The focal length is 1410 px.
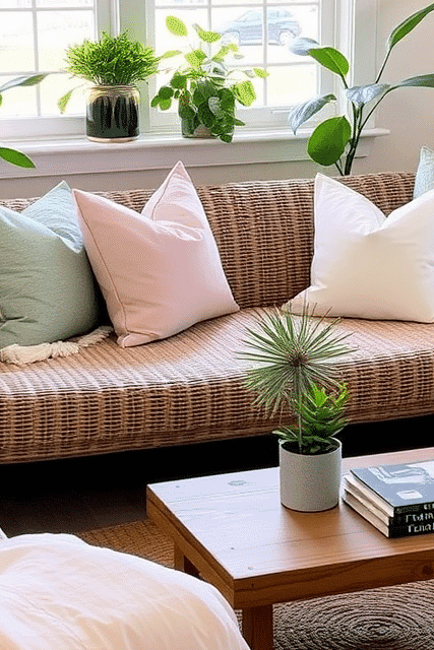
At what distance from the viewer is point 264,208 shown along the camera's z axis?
4.32 m

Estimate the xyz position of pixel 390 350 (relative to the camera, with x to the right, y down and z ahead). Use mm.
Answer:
(470, 70, 3793)

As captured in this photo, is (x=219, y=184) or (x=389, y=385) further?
(x=219, y=184)

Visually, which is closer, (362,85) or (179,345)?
(179,345)

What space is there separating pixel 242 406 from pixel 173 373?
0.65 feet

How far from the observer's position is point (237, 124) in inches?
185

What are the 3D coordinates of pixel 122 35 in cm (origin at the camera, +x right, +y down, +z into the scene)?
(-30, -93, 453)

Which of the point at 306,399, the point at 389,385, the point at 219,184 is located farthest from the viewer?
the point at 219,184

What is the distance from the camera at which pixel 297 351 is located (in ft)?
9.01

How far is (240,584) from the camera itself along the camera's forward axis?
2.56 metres

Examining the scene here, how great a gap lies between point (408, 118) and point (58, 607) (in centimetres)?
344

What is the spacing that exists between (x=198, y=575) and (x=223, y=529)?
10.3 inches

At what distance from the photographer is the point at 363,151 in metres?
4.90

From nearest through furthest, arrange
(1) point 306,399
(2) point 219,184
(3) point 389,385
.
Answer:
(1) point 306,399 < (3) point 389,385 < (2) point 219,184

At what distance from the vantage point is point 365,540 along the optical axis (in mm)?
2722

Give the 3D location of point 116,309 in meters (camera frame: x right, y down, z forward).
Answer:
(-0.28, -0.04, 3.90)

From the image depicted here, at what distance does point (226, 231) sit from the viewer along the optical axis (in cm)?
426

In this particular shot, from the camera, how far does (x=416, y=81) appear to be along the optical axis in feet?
14.9

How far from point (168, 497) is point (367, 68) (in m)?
2.34

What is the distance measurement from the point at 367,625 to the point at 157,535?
0.68 meters

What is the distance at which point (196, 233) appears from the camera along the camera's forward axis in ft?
13.2

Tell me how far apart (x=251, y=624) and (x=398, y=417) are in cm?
126

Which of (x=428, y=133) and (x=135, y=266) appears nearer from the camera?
(x=135, y=266)
